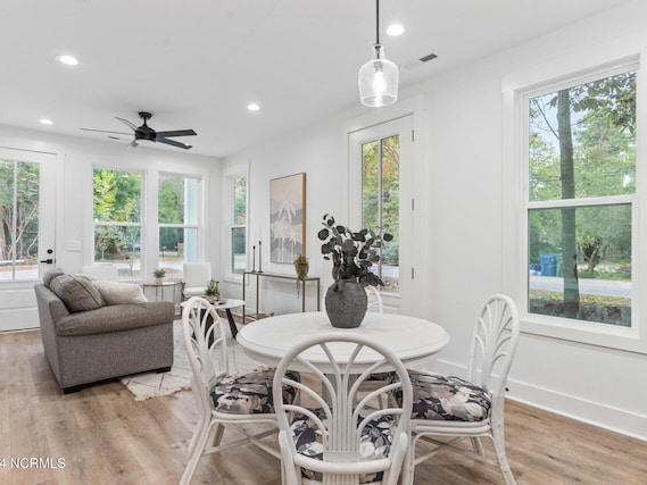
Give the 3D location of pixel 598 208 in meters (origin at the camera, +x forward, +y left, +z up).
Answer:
(2.58, -1.78, 0.22)

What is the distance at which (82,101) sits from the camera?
166 inches

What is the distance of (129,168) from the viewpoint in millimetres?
6070

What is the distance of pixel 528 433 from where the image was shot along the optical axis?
240 cm

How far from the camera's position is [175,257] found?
6.61 m

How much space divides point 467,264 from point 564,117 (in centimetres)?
125

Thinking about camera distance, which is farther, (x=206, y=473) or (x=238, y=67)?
(x=238, y=67)

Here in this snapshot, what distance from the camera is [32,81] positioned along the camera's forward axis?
3701 millimetres

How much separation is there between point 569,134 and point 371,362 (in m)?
2.30

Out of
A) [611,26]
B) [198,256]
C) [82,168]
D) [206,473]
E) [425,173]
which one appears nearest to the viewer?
[206,473]

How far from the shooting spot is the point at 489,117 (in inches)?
122

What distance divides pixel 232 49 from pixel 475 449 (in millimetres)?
3109

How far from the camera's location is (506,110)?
298 centimetres

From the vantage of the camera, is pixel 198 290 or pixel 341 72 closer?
pixel 341 72

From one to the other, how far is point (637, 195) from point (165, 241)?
603 centimetres

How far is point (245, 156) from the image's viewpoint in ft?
20.7

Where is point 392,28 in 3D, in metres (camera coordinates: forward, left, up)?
(2.71, -0.47, 1.44)

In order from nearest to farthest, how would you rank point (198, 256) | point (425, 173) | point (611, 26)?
1. point (611, 26)
2. point (425, 173)
3. point (198, 256)

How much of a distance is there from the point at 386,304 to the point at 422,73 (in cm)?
211

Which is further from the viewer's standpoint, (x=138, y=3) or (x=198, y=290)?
(x=198, y=290)

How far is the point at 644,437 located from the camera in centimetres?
231

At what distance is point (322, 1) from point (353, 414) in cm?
232

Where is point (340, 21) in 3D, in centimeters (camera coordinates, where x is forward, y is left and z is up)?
(265, -11, 146)
